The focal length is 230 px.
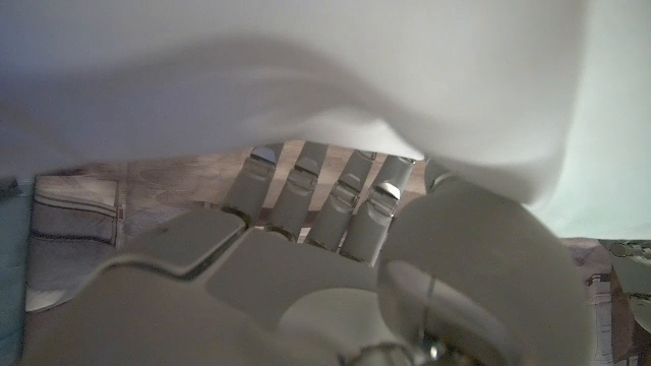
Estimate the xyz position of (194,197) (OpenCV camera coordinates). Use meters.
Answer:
(-0.275, 0.012, 0.461)

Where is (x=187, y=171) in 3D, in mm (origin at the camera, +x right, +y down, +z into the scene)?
(-288, -37, 458)

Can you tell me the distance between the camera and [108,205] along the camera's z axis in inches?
18.36

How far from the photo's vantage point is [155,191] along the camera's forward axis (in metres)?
0.461

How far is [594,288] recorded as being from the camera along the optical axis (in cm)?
58.3

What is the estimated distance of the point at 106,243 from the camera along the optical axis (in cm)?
47.1

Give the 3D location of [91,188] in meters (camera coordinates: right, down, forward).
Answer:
(-0.473, -0.005, 0.448)

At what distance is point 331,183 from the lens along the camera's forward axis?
0.487 metres

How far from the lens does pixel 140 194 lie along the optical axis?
1.517ft

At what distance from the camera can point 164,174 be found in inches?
18.07

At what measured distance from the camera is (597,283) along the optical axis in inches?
23.12

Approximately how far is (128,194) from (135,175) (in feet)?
0.133

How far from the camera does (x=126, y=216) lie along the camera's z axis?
0.467 m
